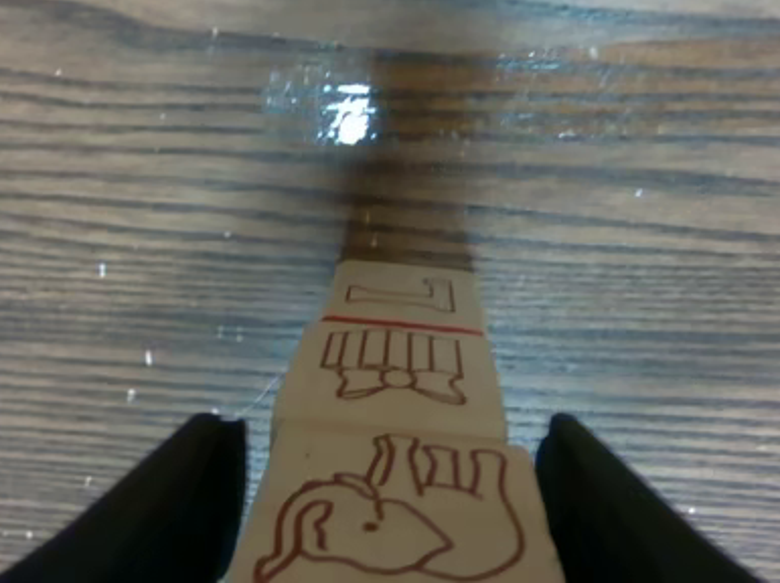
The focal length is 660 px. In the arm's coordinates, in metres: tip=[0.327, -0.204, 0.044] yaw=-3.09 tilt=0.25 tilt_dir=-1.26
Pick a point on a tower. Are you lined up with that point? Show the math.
Tower: at (398, 401)
Where the gripper would land: (378, 324)
Gap right in the picture: about 0.005 m
Gap up in the picture: about 0.012 m (measured in the arm's xy plane; from this camera angle, the point appears below the landing spot)
Picture right, in the arm's axes = (cos(yaw), sin(yaw)) = (cos(-3.09), sin(-3.09)) = (-0.999, -0.052)
Picture up, in the arm's axes = (-sin(yaw), cos(yaw)) = (0.052, -0.999)
Move = gap right * picture right + gap up * picture up = 0.005 * (-0.999, -0.052) + 0.012 * (0.052, -0.999) = (-0.004, -0.012) m
Target = tip + move = (0.327, -0.204) + (-0.004, -0.012) = (0.323, -0.216) m
Distance to move = sqrt((-0.004)^2 + (-0.012)^2) = 0.013 m
Lined up (within 0.02 m)? 0.013 < 0.02, so yes
